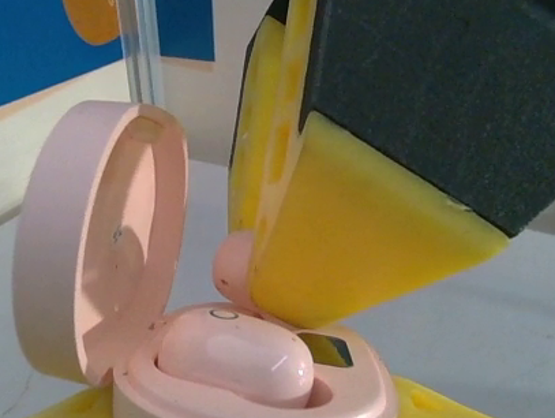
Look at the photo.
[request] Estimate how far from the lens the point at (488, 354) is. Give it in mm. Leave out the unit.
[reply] 455
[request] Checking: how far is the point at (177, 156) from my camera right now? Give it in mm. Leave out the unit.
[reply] 97
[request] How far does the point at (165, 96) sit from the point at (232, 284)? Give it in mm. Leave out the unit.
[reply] 797
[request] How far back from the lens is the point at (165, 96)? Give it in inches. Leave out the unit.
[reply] 34
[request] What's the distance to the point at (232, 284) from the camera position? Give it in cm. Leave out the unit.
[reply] 10
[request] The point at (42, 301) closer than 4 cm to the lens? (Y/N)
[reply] N
